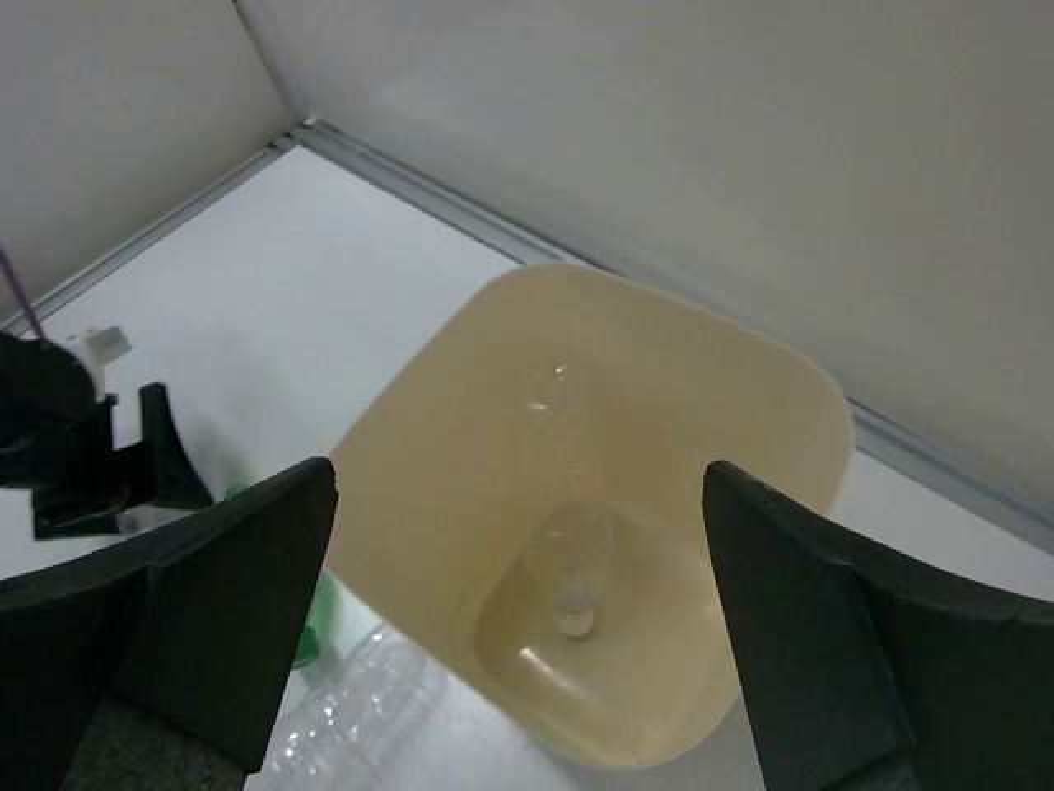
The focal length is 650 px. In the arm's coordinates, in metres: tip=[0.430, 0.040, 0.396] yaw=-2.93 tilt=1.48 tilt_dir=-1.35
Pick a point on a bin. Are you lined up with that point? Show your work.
Bin: at (429, 477)
Where the gripper would land if lowered vertically: (582, 722)
Error right in the picture ≈ -0.075 m
Error up in the picture ≈ 0.098 m
Picture right, in the arm's axes = (cos(yaw), sin(yaw)) = (cos(-2.93), sin(-2.93)) = (-0.978, -0.210)
Picture up, in the arm's axes = (-sin(yaw), cos(yaw)) = (0.210, -0.978)
Move = error right × picture right + error up × picture up = -0.075 × (-0.978, -0.210) + 0.098 × (0.210, -0.978) = (0.094, -0.080) m
Goal = tip + move = (0.430, 0.040) + (0.094, -0.080) = (0.524, -0.040) m
Distance to move = √(0.094² + (-0.080)²) = 0.123 m
Lined up (within 0.02 m)? 0.123 ≥ 0.02, so no
